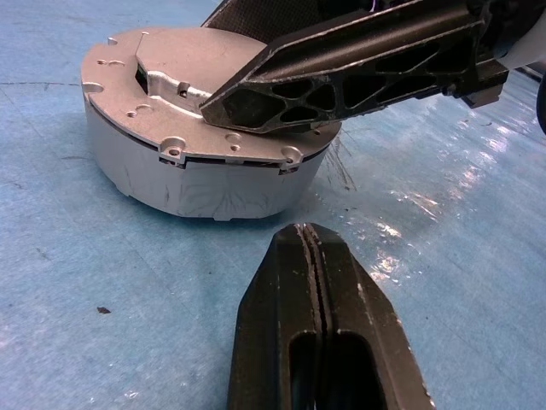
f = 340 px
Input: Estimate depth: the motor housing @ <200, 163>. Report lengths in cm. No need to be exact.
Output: About 9 cm.
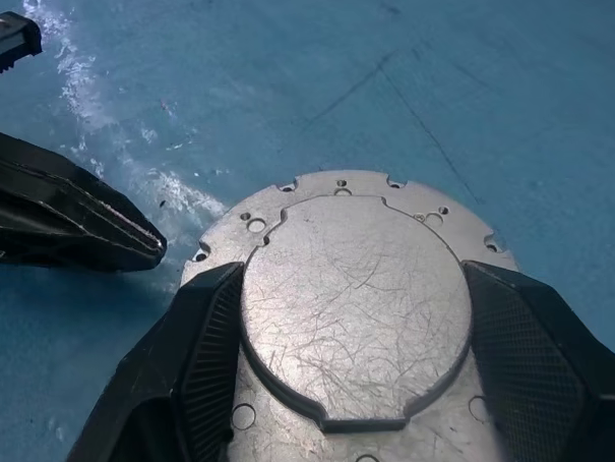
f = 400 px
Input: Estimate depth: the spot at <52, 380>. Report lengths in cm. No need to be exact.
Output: About 12 cm.
